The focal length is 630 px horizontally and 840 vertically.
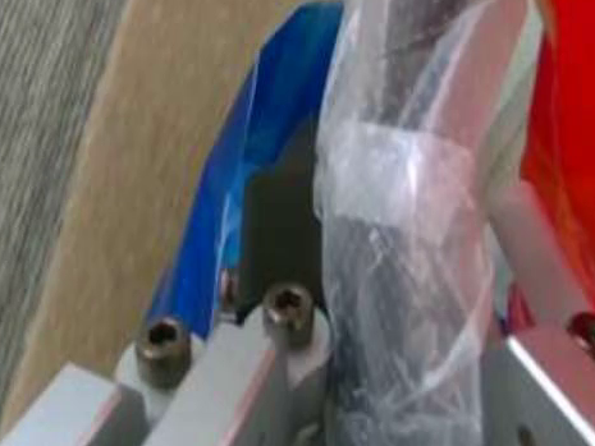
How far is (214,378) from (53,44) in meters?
0.354

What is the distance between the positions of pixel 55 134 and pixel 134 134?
0.048 m

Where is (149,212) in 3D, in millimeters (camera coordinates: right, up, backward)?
(-91, 5, -379)

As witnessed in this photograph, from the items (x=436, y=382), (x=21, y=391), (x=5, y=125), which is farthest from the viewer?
(x=5, y=125)

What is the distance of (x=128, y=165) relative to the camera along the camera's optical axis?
382 millimetres

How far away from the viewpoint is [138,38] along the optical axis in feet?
1.310

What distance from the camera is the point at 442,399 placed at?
9.6cm

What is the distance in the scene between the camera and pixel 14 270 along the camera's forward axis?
35.7 centimetres

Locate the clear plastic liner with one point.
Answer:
(403, 207)

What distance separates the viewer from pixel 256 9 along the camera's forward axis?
1.384 ft

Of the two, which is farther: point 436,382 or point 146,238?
point 146,238

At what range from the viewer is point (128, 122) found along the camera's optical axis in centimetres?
38.8

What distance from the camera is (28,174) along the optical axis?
36.9 cm

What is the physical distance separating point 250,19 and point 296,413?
345 millimetres

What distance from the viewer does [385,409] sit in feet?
0.322

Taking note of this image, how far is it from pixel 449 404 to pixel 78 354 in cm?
29.8

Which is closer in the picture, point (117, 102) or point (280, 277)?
point (280, 277)

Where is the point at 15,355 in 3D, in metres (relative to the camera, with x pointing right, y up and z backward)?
(-0.158, -0.056, -0.348)
